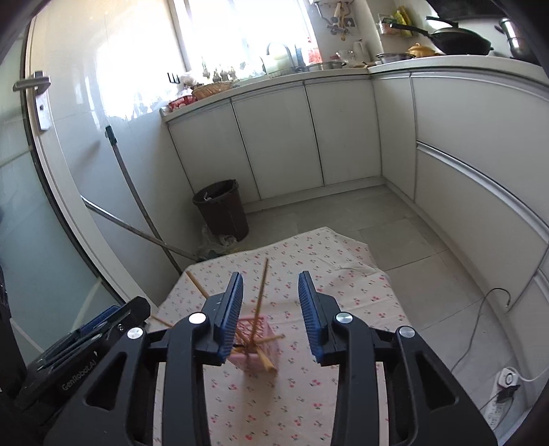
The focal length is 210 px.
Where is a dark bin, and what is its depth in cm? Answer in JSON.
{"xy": [218, 202], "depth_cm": 99.4}
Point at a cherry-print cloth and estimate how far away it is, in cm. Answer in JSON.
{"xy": [288, 406], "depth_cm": 25.8}
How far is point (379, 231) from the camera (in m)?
0.935
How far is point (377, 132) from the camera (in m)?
1.060
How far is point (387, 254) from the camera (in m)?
0.808
